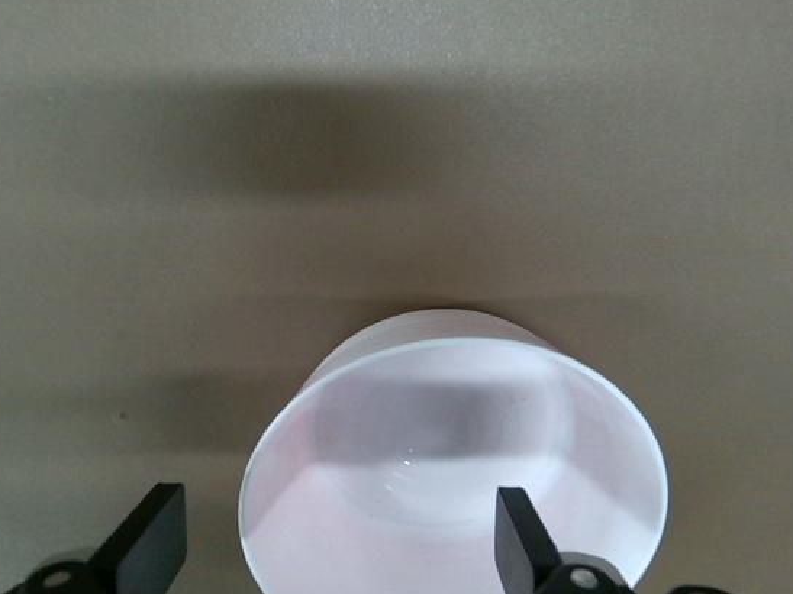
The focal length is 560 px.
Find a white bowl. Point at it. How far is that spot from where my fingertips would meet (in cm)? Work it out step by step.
Where the fingertips would meet: at (341, 501), depth ≈ 16.4 cm
White bowl: at (441, 406), depth ≈ 19.7 cm
Ahead = object depth - fingertip depth = 19.7 - 16.4 = 3.3 cm
Right of the fingertips ≈ 3.3 cm
Down from the fingertips ≈ -2.1 cm
Distance = √(ahead² + right² + down²) = √(3.3² + 3.3² + (-2.1)²) = 5.1 cm
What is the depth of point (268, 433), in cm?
14.9
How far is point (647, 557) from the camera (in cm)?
16.0
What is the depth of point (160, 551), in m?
0.135
